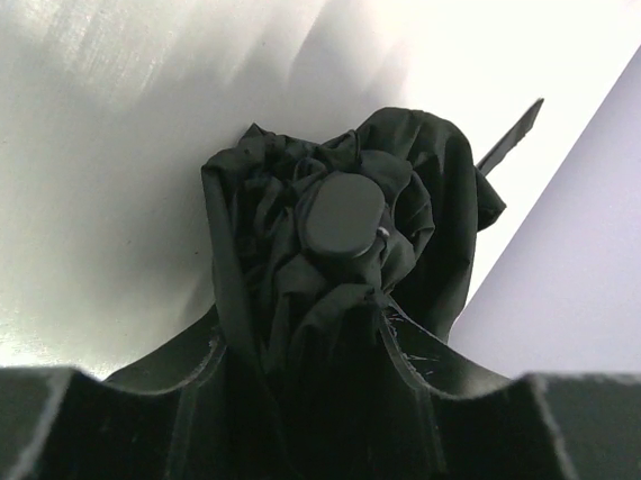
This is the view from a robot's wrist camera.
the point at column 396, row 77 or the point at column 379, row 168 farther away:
The point at column 396, row 77
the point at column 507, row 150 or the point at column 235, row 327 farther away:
The point at column 507, row 150
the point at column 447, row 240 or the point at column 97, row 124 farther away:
The point at column 447, row 240
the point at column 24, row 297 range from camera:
101 mm
